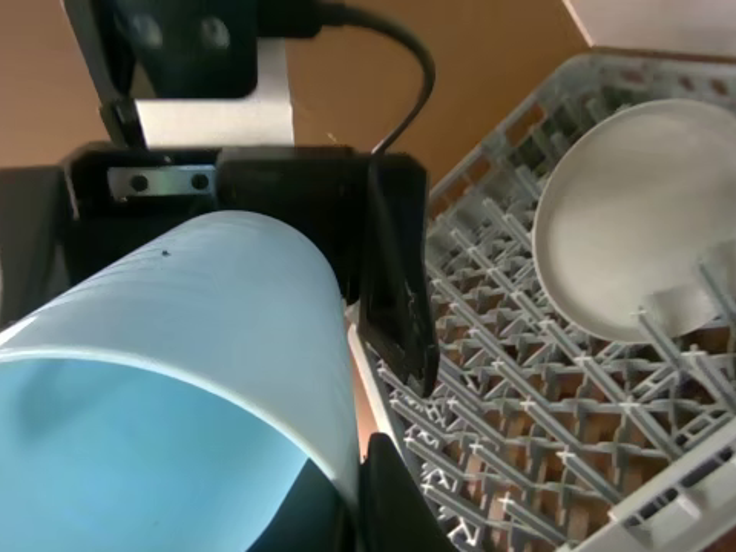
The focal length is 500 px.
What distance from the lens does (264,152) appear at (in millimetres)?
166

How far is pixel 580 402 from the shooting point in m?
0.442

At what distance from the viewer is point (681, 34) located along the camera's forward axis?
638 mm

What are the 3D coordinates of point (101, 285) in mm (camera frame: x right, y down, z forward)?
(-45, 2, 82)

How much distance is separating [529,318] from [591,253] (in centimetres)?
15.5

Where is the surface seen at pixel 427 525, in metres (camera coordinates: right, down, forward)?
(0.007, 0.030, 0.060)

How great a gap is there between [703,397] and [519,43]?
627 mm

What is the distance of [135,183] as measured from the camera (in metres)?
0.169

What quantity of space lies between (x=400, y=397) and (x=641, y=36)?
0.609 m

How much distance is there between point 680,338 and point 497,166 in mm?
353

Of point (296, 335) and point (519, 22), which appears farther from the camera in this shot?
point (519, 22)

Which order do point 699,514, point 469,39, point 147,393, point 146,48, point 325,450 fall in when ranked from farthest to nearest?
1. point 469,39
2. point 699,514
3. point 146,48
4. point 147,393
5. point 325,450

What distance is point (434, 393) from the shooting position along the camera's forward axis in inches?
22.40

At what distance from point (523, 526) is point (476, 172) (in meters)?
0.454

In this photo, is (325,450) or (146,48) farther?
(146,48)

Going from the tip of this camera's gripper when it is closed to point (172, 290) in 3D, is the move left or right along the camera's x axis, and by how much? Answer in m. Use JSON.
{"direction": "left", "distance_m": 0.030}

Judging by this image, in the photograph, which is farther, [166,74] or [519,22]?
[519,22]

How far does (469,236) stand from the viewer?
2.319ft

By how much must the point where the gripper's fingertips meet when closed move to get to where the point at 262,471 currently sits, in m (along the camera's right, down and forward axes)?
(-0.022, 0.011, 0.021)

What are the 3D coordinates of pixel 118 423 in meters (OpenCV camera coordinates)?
(-0.055, 0.033, 0.107)

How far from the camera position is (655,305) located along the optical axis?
1.355 feet

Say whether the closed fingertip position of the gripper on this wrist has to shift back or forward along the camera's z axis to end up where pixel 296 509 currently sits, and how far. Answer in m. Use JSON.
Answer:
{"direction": "back", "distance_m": 0.032}

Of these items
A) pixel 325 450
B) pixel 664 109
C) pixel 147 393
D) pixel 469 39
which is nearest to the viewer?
pixel 325 450

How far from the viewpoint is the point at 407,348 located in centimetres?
13.7

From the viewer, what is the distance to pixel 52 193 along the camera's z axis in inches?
5.33

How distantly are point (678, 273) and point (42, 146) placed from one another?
32.28 inches

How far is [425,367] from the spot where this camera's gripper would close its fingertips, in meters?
0.039
